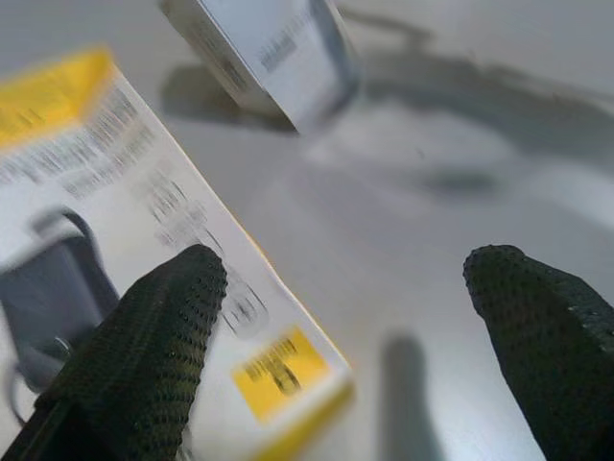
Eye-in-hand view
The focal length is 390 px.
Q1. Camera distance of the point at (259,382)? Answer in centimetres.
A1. I'd say 10.8 centimetres.

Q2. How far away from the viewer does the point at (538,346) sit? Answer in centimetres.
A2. That's 7.3 centimetres.

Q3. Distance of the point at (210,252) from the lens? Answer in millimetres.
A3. About 98 millimetres.

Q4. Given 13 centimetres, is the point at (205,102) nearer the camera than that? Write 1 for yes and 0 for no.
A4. 0

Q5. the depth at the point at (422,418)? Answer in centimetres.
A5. 12.7 centimetres from the camera.

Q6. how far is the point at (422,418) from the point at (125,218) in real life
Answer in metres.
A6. I get 0.126 metres.

